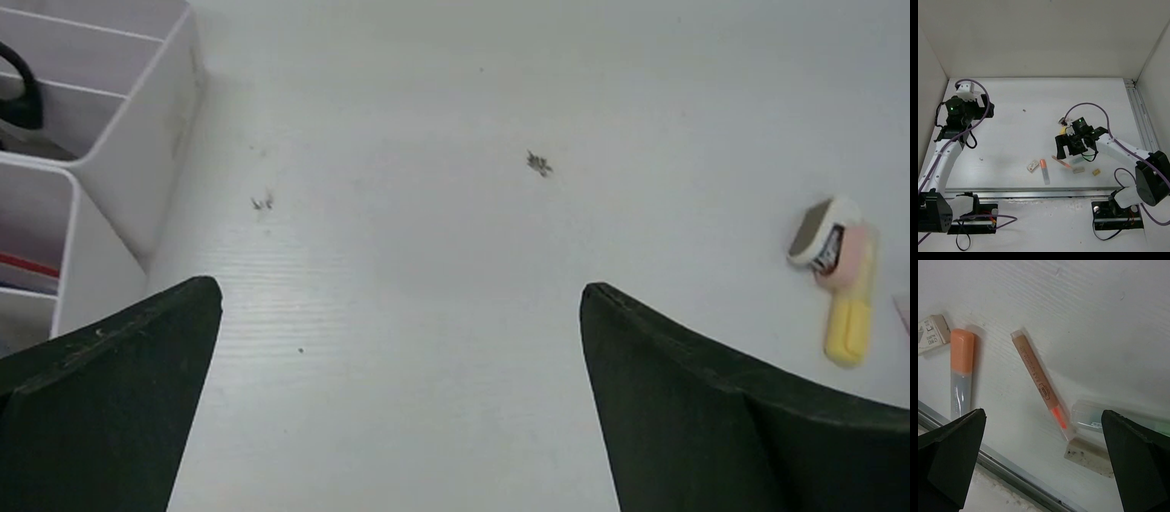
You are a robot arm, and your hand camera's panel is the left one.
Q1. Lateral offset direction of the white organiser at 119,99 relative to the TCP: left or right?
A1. Left

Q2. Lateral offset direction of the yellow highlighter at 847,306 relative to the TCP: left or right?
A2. Right

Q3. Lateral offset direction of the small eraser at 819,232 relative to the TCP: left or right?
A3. Right

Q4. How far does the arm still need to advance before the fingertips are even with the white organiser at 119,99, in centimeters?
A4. Around 13.8cm

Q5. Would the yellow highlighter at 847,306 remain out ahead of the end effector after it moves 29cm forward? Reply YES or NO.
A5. NO

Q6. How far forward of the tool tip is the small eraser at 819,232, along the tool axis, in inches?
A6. Around 7.4in

